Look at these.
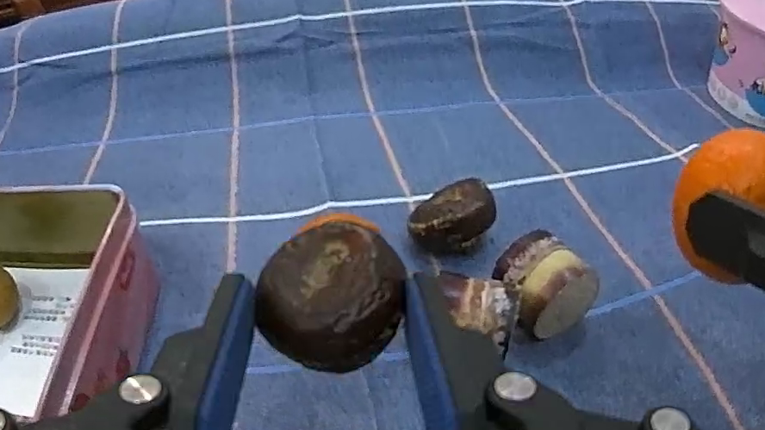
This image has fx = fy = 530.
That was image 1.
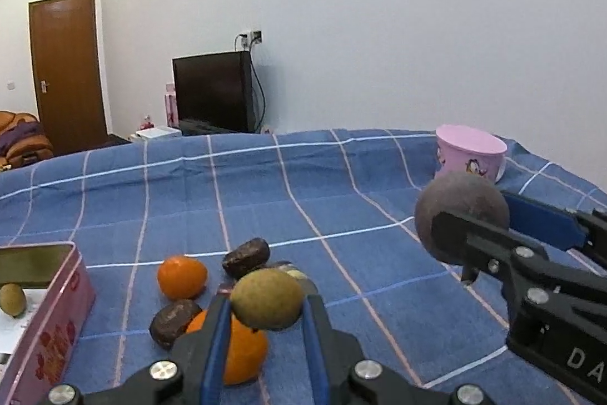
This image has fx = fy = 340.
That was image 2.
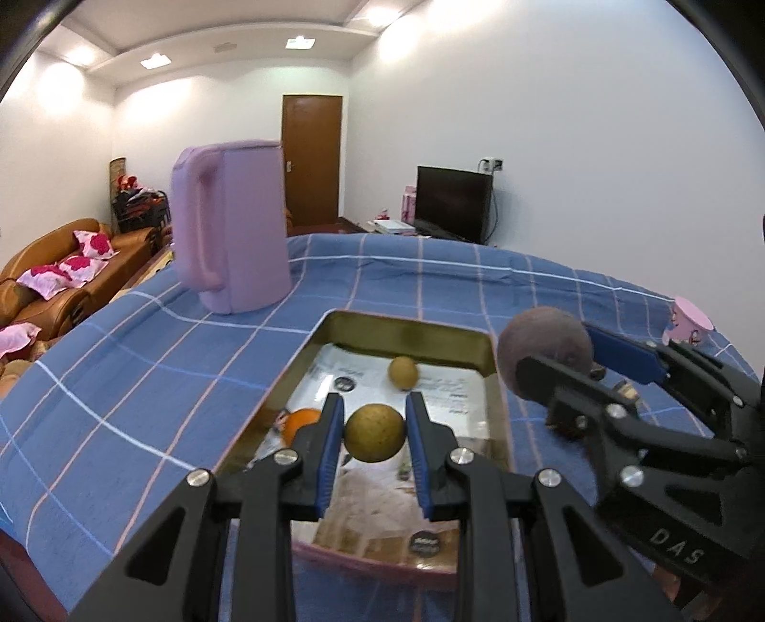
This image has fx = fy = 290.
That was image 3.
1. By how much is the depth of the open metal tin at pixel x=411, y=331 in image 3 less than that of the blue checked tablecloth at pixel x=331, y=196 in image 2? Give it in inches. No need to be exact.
6
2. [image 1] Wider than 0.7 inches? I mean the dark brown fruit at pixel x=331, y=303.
Yes.
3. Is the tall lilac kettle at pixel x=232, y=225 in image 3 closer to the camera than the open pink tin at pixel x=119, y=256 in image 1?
No.
